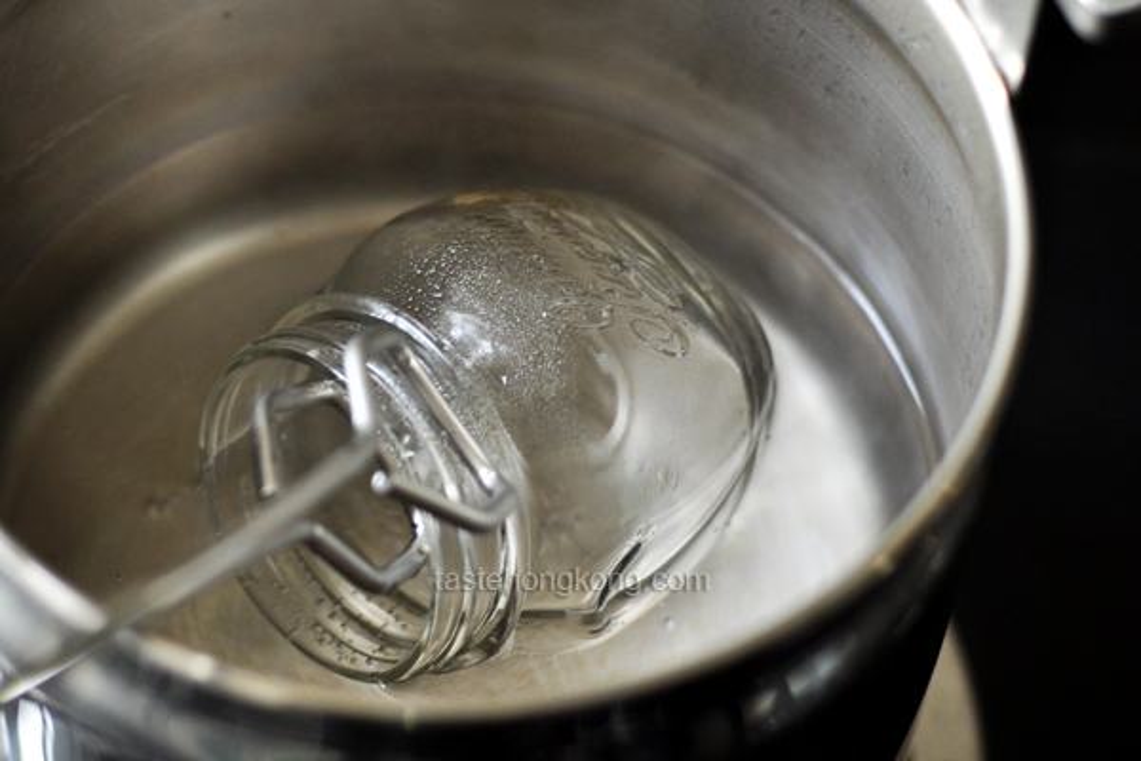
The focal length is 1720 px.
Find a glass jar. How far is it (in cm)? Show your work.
Location: (493, 425)
Endpoints: (242, 579), (744, 305)
Size in pixels = √((744 − 242)² + (579 − 305)²) = 572 px
True size ≈ 10.5 cm
Distance = focal length × true size ÷ size in pixels = 1720 × 10.5 ÷ 572 = 31.6 cm
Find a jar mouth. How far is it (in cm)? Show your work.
Location: (362, 514)
Endpoints: (282, 320), (442, 670)
Size in pixels = √((442 − 282)² + (670 − 320)²) = 385 px
True size ≈ 7.2 cm
Distance = focal length × true size ÷ size in pixels = 1720 × 7.2 ÷ 385 = 32.2 cm
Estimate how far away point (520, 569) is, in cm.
30.4
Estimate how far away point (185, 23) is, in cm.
34.3
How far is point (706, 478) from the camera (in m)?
0.320
